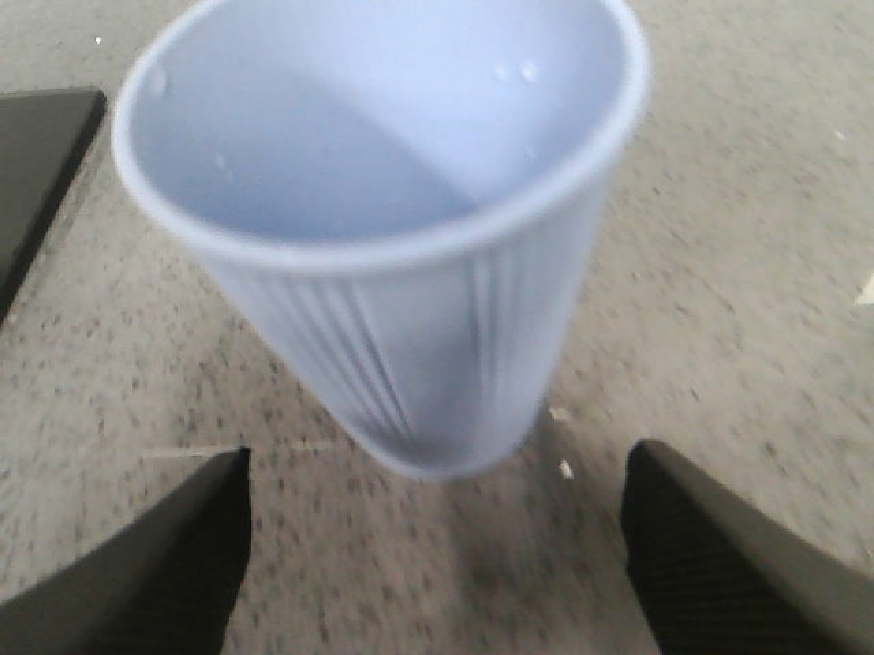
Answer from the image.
Query: Looking at this photo, what's the depth of the cup, in centimeters? Digits only.
Result: 17.6
Query: For alignment with the cup, how should the TCP move sideways and vertically in the tool frame, in centimeters? Digits only. Count right and up as positive.
Result: (-1.6, +4.4)
